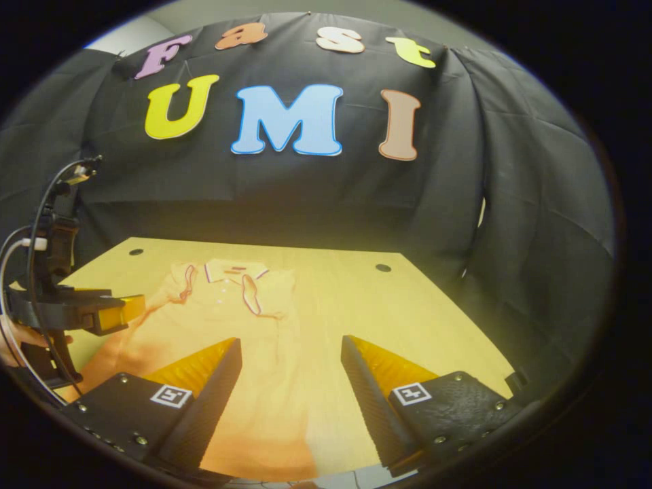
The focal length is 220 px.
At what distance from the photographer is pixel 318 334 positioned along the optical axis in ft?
1.23

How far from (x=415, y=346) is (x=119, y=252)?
0.94m

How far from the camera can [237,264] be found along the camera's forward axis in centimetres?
57.2

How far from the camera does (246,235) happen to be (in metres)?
0.72

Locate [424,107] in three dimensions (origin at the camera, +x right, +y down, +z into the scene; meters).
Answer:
(0.385, -0.557, 0.573)

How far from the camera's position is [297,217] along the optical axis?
720 mm

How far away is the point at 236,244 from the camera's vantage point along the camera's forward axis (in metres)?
0.72

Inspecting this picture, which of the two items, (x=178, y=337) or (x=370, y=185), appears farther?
(x=370, y=185)

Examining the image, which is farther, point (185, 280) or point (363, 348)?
point (185, 280)

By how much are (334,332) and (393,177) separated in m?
0.59

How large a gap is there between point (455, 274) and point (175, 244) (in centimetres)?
108.5

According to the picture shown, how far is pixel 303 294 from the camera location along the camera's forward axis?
49.6 centimetres

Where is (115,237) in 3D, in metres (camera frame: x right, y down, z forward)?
(-0.913, -0.047, 0.613)

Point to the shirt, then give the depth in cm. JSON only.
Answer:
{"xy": [246, 337], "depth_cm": 33.3}

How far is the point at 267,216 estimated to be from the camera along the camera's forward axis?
2.309 feet

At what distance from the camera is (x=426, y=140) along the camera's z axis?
24.85 inches

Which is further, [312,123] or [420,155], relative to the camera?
[420,155]

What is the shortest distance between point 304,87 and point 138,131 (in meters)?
0.65
